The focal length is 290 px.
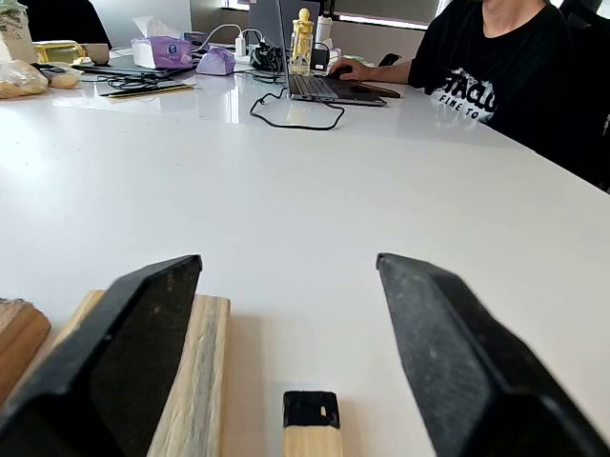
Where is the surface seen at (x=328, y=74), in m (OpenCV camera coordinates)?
(0.101, -0.561, 0.954)

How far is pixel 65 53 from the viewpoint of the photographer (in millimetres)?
716

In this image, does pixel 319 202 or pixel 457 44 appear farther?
pixel 457 44

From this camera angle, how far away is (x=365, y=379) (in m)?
0.150

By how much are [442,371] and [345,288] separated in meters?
0.138

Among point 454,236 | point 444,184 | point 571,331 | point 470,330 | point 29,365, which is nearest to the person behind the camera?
point 470,330

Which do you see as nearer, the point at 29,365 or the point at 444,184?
the point at 29,365

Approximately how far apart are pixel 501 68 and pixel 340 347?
89.6 centimetres

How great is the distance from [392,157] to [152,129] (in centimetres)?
35.6

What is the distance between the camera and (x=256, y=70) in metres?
0.948

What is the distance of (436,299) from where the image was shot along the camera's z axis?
0.067 m

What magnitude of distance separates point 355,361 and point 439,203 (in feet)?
0.774

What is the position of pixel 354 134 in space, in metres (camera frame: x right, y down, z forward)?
(0.098, -0.193, 0.504)

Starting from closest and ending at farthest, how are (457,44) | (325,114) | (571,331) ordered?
(571,331)
(325,114)
(457,44)

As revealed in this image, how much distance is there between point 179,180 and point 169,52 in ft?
1.988

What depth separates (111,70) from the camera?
70.1 cm

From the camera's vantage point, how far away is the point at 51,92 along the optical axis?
550 mm

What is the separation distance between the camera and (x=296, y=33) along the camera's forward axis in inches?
35.77

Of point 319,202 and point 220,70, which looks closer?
point 319,202

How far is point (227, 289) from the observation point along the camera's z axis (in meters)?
0.191

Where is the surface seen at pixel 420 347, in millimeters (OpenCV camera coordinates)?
(31, 26, 73)

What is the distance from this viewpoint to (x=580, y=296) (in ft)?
0.714

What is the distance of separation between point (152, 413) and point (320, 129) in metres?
0.507
